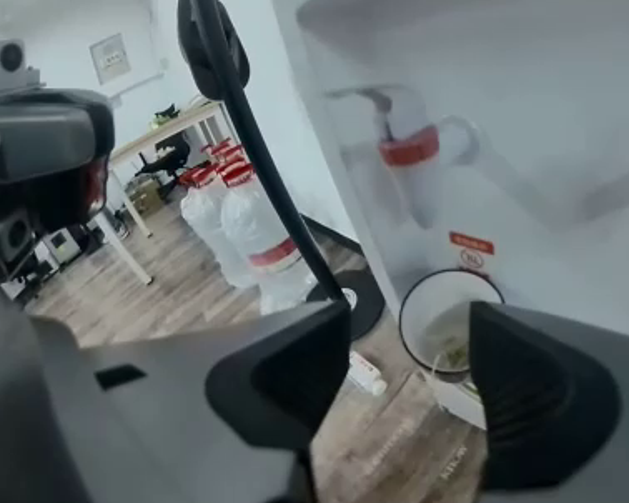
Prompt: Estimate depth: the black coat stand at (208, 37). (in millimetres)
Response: around 421 mm

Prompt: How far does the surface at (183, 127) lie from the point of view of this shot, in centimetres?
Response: around 147.6 cm

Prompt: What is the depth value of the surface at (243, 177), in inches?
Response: around 33.0 in

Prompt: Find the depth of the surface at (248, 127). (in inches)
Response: around 21.0 in

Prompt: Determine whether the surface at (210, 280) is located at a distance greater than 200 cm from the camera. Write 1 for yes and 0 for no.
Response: 0

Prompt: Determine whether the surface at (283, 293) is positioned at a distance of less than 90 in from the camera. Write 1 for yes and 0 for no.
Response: 1

